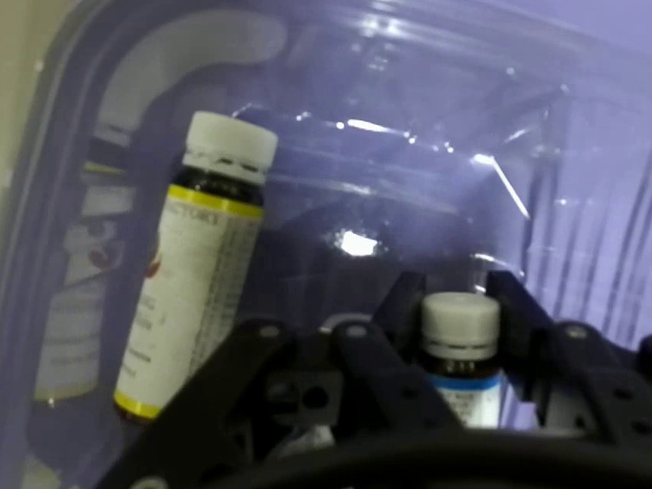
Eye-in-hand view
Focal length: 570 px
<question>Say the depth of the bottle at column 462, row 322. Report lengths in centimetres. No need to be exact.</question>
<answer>14</answer>
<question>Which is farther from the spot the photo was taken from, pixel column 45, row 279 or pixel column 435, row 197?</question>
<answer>pixel column 435, row 197</answer>
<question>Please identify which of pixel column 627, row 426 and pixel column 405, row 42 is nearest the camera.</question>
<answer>pixel column 627, row 426</answer>
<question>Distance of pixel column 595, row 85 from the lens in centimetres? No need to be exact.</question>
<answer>19</answer>
